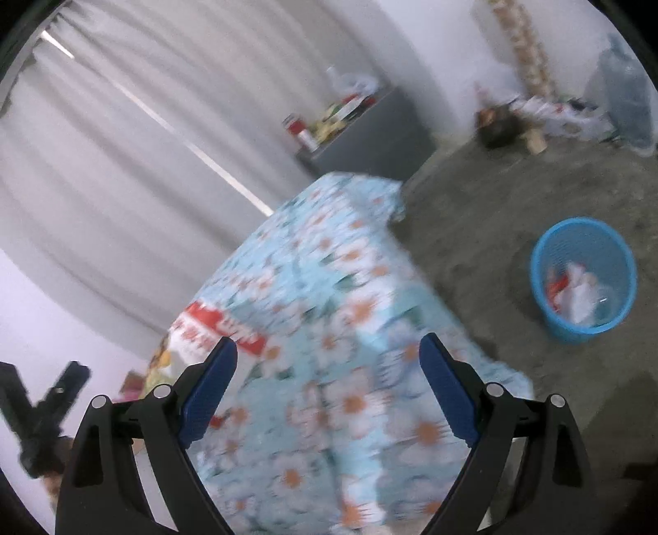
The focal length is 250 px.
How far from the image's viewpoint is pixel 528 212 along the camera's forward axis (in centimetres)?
63.8

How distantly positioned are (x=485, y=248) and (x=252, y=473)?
0.84 m

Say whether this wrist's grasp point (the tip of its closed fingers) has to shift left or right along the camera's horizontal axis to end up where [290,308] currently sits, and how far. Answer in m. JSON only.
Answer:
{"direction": "left", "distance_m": 0.050}

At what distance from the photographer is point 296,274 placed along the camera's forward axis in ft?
1.27

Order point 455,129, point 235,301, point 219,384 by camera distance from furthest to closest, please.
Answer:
point 455,129 → point 235,301 → point 219,384

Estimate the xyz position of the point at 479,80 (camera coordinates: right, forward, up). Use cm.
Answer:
(76.0, 81.1, 94.5)

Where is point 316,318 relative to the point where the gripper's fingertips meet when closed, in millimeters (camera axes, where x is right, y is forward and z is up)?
(-13, 176, -21)

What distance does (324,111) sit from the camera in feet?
3.86

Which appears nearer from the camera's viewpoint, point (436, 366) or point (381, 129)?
point (436, 366)

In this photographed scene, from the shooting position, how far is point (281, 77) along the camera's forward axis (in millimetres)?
1011

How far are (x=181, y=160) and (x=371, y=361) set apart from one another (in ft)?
3.97

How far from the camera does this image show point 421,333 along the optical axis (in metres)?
0.21

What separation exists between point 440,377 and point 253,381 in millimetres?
280

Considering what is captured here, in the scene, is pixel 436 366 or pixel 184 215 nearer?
pixel 436 366

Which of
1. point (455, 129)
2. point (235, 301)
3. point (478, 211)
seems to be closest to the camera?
point (235, 301)

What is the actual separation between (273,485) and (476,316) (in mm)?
655

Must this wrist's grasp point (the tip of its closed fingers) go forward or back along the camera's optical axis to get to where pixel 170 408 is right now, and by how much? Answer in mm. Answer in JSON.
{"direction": "back", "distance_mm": 69}

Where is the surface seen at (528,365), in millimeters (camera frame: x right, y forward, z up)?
(504, 447, -235)

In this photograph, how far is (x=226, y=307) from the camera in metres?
0.49

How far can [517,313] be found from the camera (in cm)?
53.6

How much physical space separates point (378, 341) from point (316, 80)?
1.37m

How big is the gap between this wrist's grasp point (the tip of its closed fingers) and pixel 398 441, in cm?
11.7

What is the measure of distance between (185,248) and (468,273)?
130.7cm

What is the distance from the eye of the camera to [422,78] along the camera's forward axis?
880mm

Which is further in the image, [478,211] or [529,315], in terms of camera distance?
[478,211]

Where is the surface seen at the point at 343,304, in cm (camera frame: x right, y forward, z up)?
(2.0, 28.9, -3.8)

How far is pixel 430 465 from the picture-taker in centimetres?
13.5
